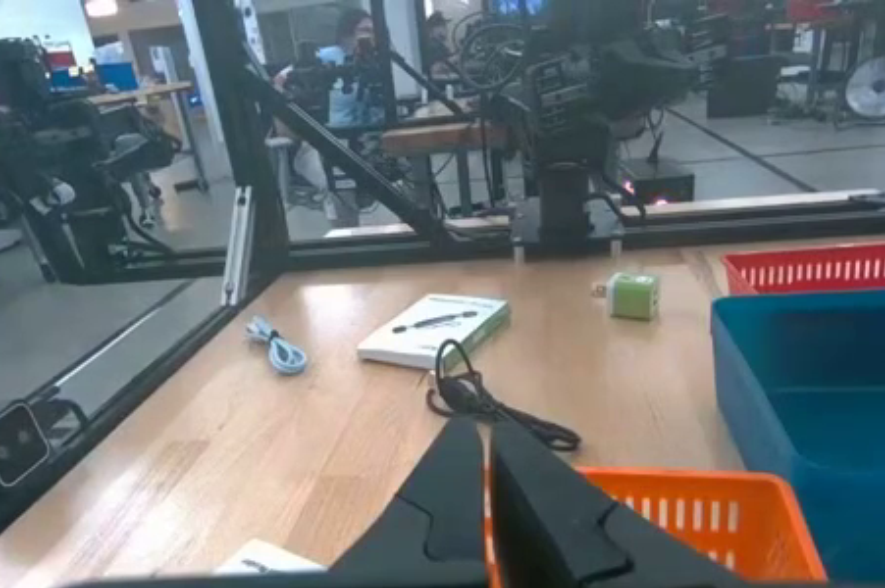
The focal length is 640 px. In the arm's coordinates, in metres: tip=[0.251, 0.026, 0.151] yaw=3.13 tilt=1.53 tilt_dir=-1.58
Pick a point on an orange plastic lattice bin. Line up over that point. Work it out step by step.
Orange plastic lattice bin: pixel (730, 512)
Where the gripper would land: below the image
Offset right in the image ≈ 0.097 m
Offset up in the image ≈ 0.123 m
Image right, in the arm's axes = (cos(yaw), sin(yaw)) = (cos(3.13), sin(3.13)) = (-1.000, 0.012)
Image up, in the arm's axes = (-sin(yaw), cos(yaw)) = (-0.012, -1.000)
Move = offset right × image right + offset up × image up = 0.097 × (-1.000, 0.012) + 0.123 × (-0.012, -1.000) = (-0.098, -0.122) m
Target = tip + move = (0.251, 0.026) + (-0.098, -0.122) = (0.153, -0.096) m
Length of the move = √((-0.098)² + (-0.122)²) = 0.156 m
Lined up before moving (within 0.02 m)? 0.156 ≥ 0.02, so no
